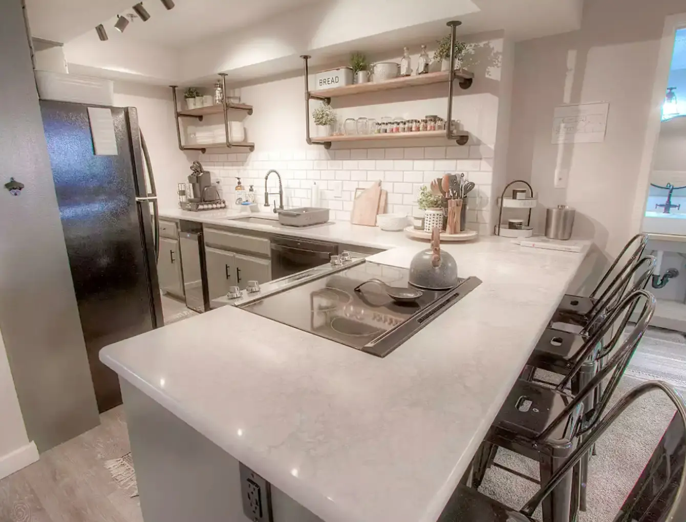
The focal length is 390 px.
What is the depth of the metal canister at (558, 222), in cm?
250.6
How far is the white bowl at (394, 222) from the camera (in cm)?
293.9
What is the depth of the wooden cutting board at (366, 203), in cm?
319.4
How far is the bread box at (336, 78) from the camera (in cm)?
300.6
